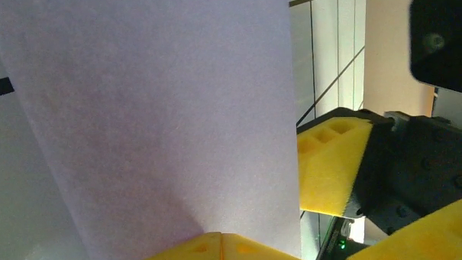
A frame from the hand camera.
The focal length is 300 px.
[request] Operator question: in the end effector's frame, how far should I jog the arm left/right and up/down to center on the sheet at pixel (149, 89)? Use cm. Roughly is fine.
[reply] 2 centimeters to the left and 4 centimeters up
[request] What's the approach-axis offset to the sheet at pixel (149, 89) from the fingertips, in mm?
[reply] Around 25 millimeters
